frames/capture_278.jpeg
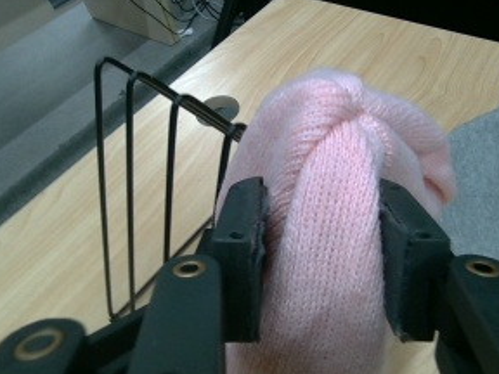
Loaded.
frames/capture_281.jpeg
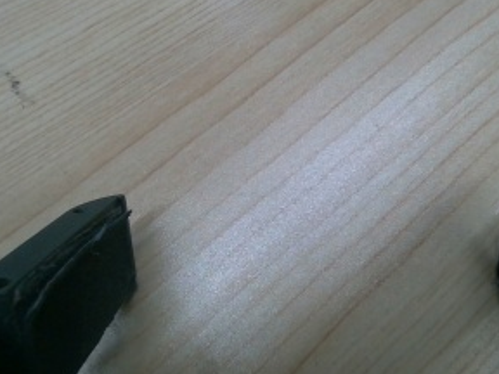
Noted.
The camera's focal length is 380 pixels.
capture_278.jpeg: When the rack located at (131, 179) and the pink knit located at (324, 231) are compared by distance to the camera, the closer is the pink knit.
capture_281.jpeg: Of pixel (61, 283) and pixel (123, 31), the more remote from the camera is pixel (123, 31).
